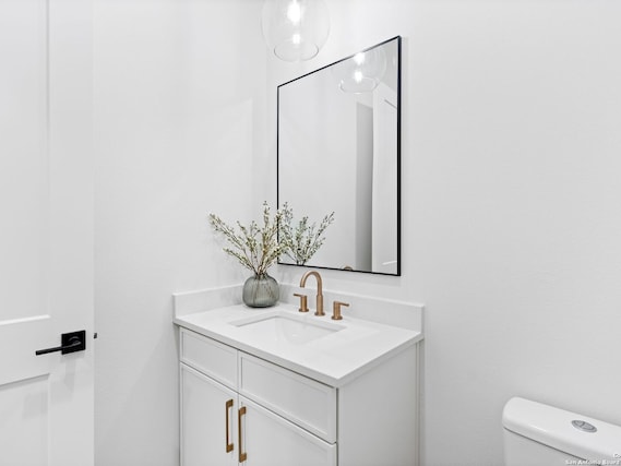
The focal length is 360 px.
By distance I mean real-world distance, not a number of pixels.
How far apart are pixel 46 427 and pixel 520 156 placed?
1.69m

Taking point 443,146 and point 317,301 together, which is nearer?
point 443,146

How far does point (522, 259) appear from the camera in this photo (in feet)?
3.80

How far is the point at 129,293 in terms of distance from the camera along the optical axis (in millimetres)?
1493

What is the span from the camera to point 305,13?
1331 mm

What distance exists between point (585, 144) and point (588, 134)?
0.09 feet

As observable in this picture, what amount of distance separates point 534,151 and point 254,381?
3.88 ft

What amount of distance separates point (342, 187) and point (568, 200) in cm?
86

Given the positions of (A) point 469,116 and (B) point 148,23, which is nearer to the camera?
(A) point 469,116

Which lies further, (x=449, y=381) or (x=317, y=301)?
(x=317, y=301)

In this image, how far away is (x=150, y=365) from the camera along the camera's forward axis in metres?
1.56

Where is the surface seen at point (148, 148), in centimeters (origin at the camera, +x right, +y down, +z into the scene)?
(-69, -36, 154)

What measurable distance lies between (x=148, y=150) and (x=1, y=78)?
558 millimetres

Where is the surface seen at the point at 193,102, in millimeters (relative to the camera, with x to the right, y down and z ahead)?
(-540, -606, 1678)

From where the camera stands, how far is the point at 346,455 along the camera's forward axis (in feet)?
3.40

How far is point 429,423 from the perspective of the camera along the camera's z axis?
4.47ft

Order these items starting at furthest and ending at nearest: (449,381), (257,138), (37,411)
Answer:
(257,138) → (449,381) → (37,411)

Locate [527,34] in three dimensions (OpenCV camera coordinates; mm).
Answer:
(687, -628, 1148)

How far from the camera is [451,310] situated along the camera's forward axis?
4.32 ft

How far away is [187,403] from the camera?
62.8 inches

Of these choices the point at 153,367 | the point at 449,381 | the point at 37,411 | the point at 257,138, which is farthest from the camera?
the point at 257,138

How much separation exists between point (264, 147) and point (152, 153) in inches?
24.0

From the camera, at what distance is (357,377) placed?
1067 millimetres
